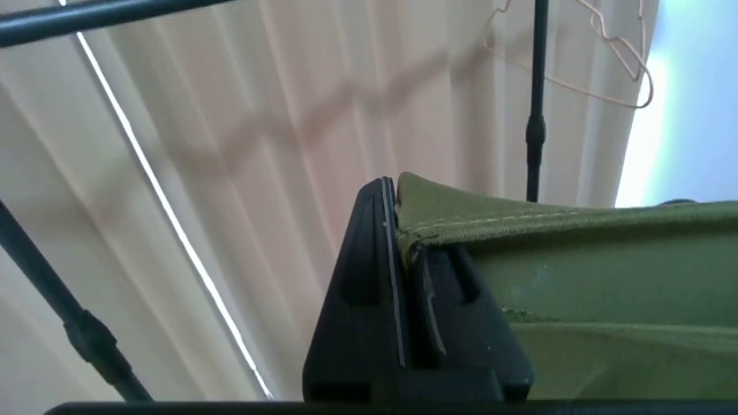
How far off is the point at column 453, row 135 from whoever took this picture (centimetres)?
approximately 92.2 centimetres
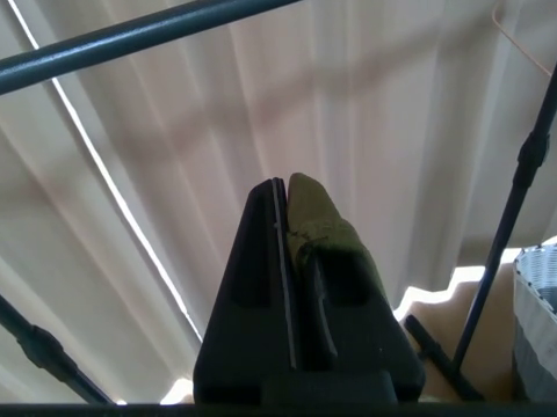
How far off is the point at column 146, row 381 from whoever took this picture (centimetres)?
approximately 108.1 centimetres
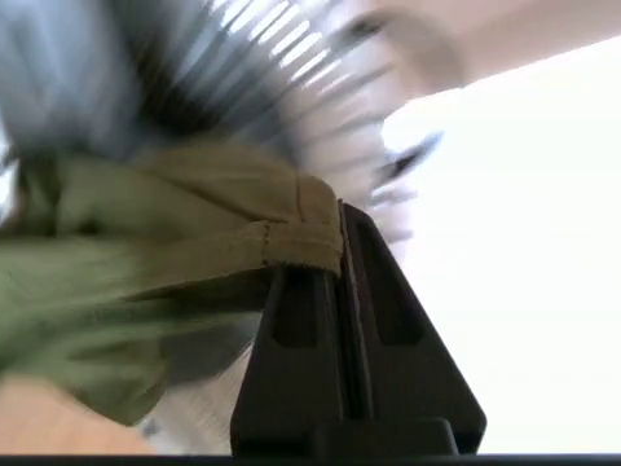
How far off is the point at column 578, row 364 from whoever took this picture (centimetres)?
approximately 59.4 centimetres
